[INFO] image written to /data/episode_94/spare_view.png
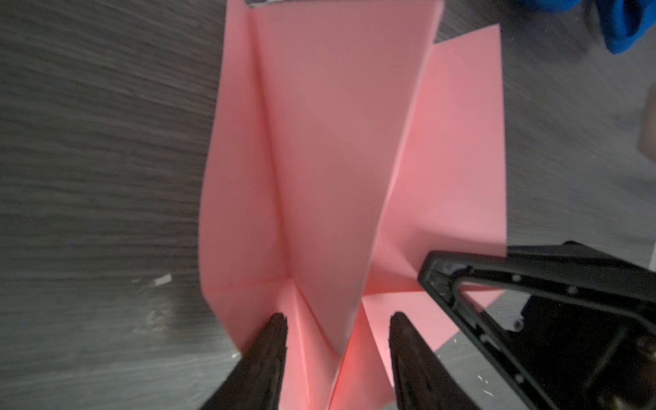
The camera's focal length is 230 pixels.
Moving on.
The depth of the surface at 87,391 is 3.4 inches.
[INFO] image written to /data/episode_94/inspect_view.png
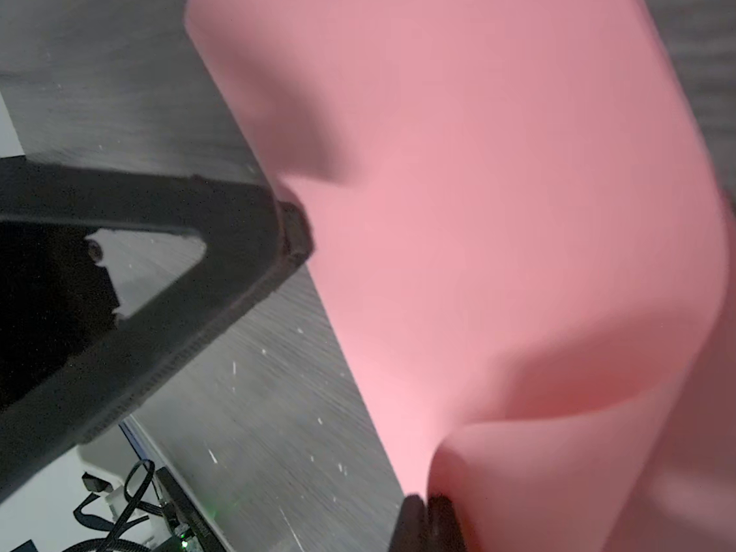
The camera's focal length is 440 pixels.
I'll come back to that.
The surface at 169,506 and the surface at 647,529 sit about 18.7 inches from each other.
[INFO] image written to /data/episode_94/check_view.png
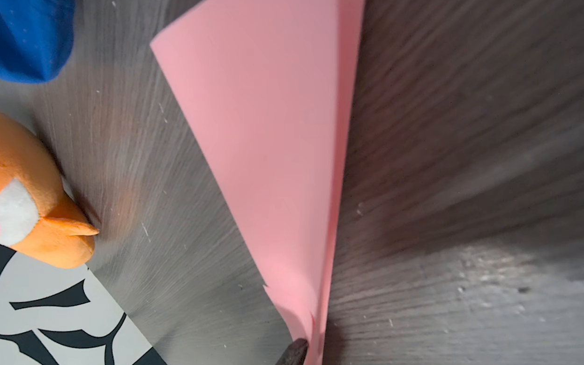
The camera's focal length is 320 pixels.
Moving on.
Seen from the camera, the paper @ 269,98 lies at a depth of 3.9 inches.
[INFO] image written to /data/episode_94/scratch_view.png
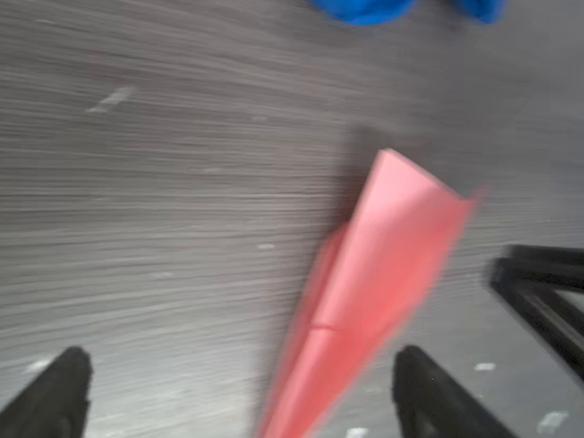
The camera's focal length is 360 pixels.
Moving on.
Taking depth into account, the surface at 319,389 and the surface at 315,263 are 2.7 inches apart.
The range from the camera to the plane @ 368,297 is 9.9 inches.
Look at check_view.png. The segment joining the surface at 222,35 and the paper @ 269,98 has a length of 0.9 inches.
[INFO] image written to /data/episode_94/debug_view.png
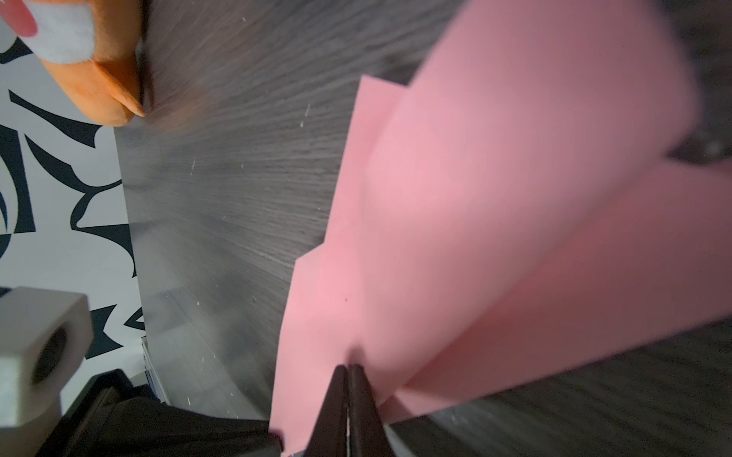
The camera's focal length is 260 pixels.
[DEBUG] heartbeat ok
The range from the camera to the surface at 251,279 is 5.8 inches.
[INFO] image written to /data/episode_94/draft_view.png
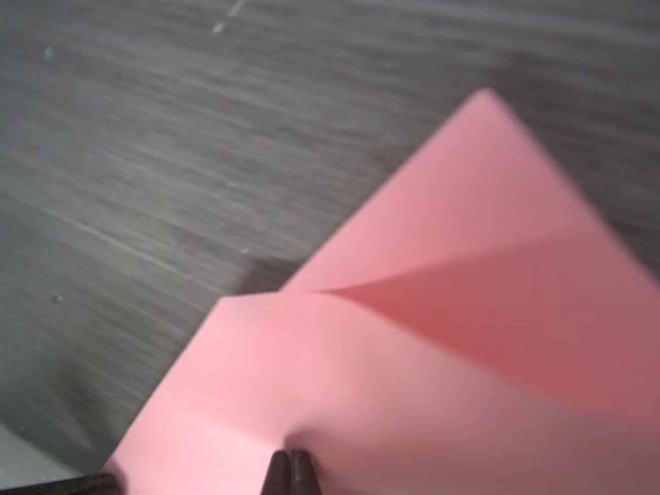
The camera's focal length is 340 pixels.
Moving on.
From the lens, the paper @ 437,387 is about 3.0 inches away.
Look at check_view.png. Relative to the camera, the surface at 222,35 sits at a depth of 4.0 inches.
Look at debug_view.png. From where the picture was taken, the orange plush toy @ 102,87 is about 9.2 inches away.
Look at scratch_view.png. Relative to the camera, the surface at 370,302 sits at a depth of 9.9 inches.
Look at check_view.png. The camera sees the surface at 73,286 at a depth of 24.8 inches.
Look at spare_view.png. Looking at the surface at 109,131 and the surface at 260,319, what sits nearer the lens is the surface at 109,131.
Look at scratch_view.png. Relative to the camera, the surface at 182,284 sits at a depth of 7.3 inches.
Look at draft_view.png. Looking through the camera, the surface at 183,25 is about 3.1 inches away.
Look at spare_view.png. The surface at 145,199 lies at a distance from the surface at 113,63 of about 1.7 inches.
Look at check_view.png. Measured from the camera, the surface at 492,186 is 2.8 inches away.
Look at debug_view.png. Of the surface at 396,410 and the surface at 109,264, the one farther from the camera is the surface at 109,264.
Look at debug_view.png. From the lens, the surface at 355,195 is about 3.2 inches away.
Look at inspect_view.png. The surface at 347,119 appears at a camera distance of 3.3 inches.
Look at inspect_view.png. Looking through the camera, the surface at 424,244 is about 3.2 inches away.
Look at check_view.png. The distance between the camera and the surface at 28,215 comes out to 11.9 inches.
